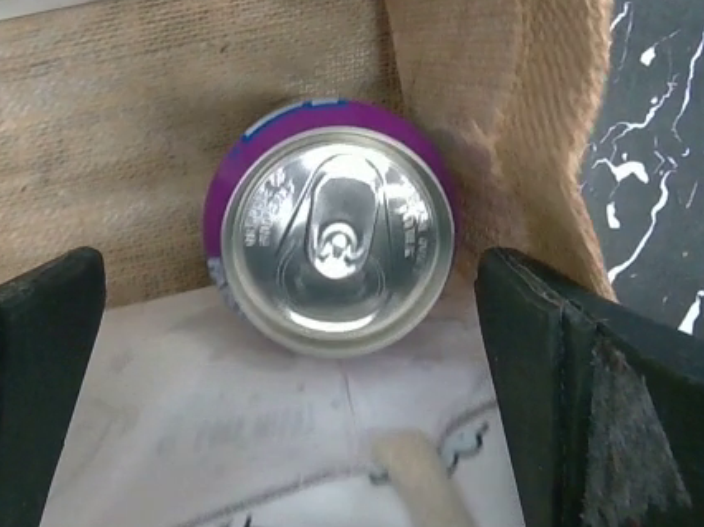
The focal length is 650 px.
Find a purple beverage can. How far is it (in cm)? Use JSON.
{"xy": [331, 200], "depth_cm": 14.8}
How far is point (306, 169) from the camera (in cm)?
14.7
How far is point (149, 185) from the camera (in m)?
0.24
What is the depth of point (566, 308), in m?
0.10
